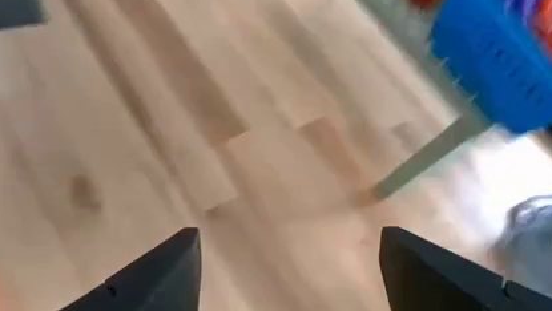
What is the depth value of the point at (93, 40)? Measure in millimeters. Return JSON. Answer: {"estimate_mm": 397}
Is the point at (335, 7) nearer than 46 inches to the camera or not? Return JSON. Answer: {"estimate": true}
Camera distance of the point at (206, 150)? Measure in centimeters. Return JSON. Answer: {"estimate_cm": 37.5}
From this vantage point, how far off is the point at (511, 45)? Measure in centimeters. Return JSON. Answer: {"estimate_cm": 25.1}
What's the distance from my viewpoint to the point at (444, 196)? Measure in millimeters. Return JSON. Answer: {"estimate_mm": 427}
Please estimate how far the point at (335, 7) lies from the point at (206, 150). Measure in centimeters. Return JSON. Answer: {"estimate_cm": 25.8}
